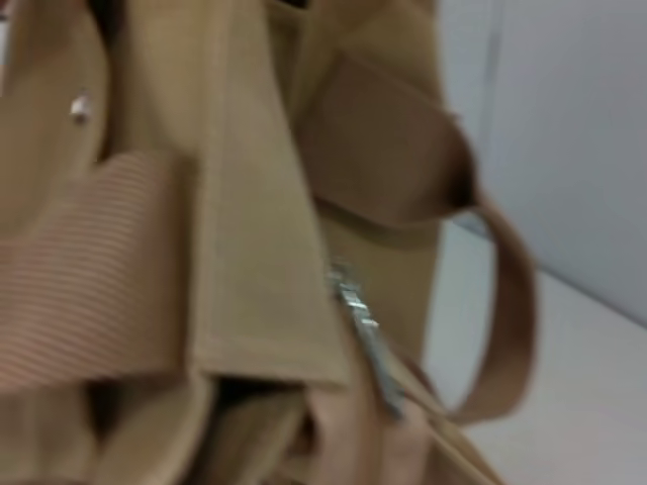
Prompt: How far from the camera would you say point (553, 308) is, in m? Leave out the unit.
Response: 0.571

Prompt: What is the depth value of point (519, 143), in m? Leave out the unit.
Response: 0.633

Prompt: how far apart point (607, 394) and point (553, 308)
(Unit: m) Leave out the unit.
Response: 0.120

Prompt: How far are point (576, 122) and point (519, 143) from each other, in m? Leave out the unit.
Response: 0.072

Prompt: Which is the more faraway one, point (491, 442) or point (515, 174)?
Response: point (515, 174)

